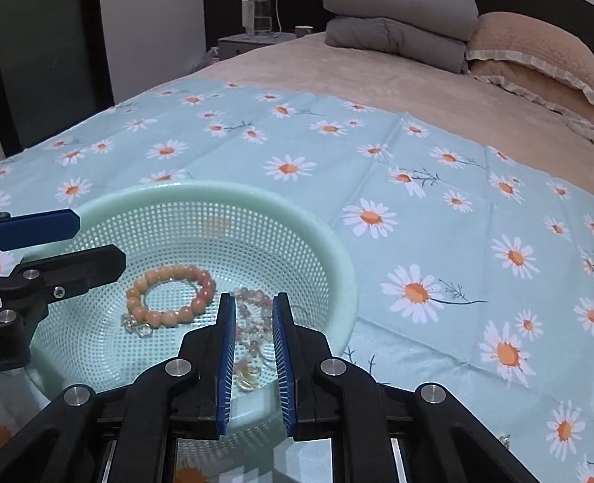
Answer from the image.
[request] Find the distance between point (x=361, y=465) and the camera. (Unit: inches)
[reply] I'd say 1.9 inches.
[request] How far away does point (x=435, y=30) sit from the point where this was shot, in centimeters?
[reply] Roughly 101.1 centimeters from the viewpoint.
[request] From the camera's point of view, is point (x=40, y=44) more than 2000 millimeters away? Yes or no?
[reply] No
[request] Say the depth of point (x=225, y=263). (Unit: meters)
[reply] It's about 0.280 meters away.
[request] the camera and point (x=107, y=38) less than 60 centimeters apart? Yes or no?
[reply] No
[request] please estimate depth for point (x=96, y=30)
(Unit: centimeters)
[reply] Maybe 118.2 centimeters.
